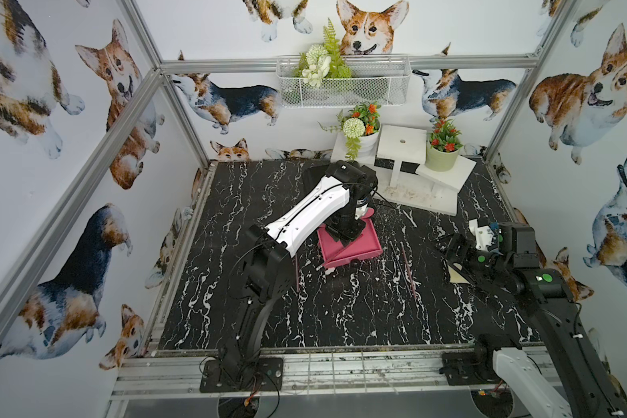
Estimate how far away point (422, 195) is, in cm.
110.4
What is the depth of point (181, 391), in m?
0.74
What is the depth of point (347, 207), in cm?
68.7
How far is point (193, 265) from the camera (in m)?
0.95
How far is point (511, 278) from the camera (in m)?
0.55
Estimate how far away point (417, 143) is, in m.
0.97
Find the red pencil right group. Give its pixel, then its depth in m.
(409, 276), 0.917 m
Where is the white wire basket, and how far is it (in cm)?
(379, 75), 95.5 cm
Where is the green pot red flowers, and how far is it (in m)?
(443, 144), 0.907 m
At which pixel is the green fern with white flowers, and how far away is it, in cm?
(320, 62), 80.2 cm
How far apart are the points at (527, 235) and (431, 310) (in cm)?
39.8
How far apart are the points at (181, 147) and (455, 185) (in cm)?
100.9
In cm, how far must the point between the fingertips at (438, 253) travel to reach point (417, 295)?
19.4
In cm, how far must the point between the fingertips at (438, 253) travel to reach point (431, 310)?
20.7
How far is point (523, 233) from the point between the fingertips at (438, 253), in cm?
22.9
